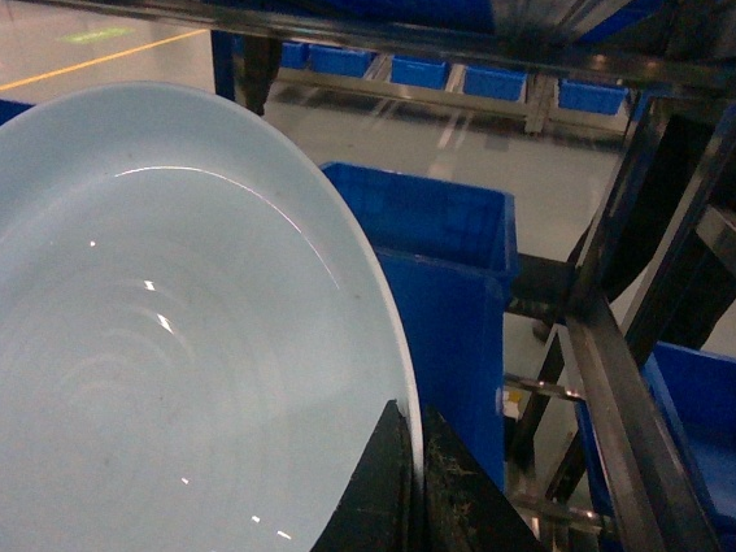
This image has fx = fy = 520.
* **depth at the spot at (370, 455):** 80 millimetres
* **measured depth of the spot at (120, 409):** 131 millimetres
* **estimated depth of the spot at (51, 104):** 132 millimetres
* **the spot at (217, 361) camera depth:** 126 millimetres
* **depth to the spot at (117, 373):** 134 millimetres
